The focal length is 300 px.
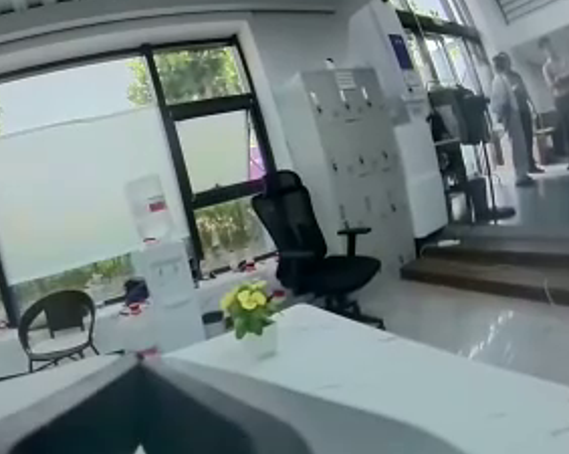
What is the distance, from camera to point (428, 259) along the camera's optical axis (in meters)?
2.884

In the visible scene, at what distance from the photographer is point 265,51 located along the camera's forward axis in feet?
8.817

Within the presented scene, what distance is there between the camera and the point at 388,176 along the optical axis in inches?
110.71

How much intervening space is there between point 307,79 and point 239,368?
2.320m

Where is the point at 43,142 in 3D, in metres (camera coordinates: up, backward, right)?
(0.710, -1.876, -1.891)

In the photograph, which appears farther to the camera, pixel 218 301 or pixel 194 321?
pixel 218 301

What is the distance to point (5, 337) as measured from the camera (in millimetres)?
1550

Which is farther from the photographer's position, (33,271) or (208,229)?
(208,229)

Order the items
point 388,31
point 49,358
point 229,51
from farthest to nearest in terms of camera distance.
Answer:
point 388,31
point 229,51
point 49,358

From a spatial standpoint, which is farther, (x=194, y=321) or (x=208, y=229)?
(x=208, y=229)

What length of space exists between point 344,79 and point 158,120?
164.7cm

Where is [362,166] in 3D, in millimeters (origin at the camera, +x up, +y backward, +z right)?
(484, -2645, 651)

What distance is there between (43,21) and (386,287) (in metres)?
3.545

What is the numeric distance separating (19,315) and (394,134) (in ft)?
11.968

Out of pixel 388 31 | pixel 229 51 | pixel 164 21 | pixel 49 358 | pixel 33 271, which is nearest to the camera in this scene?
pixel 49 358

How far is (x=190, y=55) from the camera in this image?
2617 millimetres

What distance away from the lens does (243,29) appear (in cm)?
267.0

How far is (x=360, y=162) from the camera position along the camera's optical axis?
2.634m

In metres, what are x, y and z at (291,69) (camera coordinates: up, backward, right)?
(1.481, -2.834, 0.148)

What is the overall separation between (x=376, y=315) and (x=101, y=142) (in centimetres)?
254.4

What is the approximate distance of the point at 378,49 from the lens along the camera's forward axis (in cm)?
354.6

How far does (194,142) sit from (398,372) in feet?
8.376

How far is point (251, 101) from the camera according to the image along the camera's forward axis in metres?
2.886
